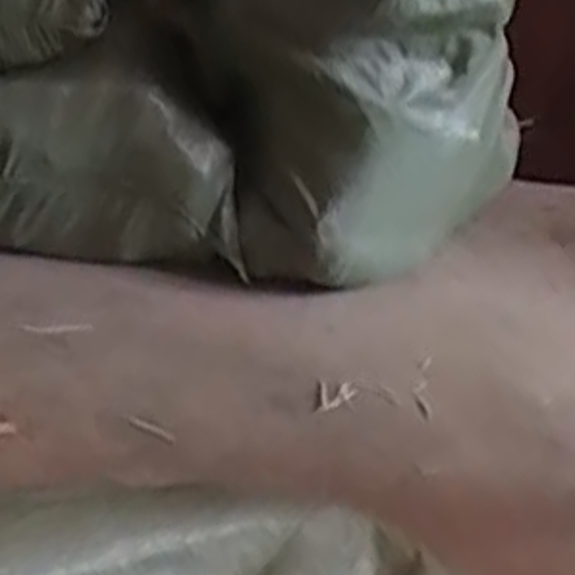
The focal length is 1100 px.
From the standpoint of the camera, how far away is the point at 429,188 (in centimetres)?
177.8

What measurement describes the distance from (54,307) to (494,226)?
34.43 inches

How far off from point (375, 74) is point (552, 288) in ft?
1.793

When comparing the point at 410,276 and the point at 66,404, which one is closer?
the point at 66,404

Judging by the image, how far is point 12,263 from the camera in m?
1.719

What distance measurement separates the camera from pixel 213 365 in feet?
5.351

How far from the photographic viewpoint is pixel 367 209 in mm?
1760

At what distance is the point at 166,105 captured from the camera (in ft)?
5.554

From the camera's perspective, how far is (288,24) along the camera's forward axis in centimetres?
175.9

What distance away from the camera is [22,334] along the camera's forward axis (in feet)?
5.127

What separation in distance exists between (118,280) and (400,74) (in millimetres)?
542

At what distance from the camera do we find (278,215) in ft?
5.708

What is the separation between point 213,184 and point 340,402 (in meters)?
0.422

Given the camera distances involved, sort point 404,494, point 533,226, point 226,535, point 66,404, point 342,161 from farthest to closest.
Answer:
1. point 533,226
2. point 342,161
3. point 66,404
4. point 404,494
5. point 226,535

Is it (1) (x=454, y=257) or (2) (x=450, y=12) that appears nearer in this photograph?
(2) (x=450, y=12)

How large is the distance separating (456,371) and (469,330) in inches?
5.50

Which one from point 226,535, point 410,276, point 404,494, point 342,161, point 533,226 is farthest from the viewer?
point 533,226

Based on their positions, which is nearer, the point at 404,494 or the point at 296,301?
the point at 404,494

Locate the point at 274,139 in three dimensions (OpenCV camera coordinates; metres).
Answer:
(-0.020, -0.229, 1.719)

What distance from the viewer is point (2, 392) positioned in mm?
1450

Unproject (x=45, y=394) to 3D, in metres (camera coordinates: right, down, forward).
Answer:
(-0.333, 0.148, 1.497)

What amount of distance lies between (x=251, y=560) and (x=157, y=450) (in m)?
0.414

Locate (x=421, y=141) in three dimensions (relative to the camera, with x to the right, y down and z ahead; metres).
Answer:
(0.200, -0.219, 1.686)
